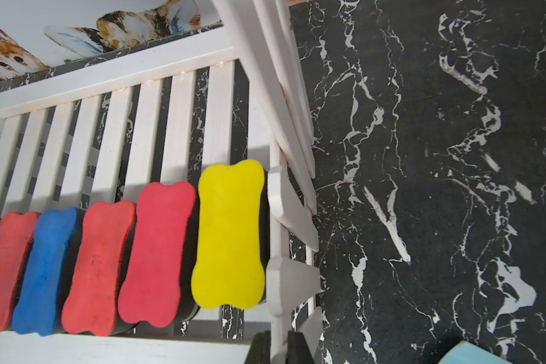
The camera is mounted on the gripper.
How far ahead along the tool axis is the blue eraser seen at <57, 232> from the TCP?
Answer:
2.7 in.
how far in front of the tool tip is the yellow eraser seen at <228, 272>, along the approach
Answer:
1.3 in.
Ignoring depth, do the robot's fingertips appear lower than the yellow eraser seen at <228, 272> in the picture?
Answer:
Yes.
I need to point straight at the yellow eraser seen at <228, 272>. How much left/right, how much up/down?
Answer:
1.1 in to the left; 0.2 in up.
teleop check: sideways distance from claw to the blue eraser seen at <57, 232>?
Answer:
5.6 in to the left.
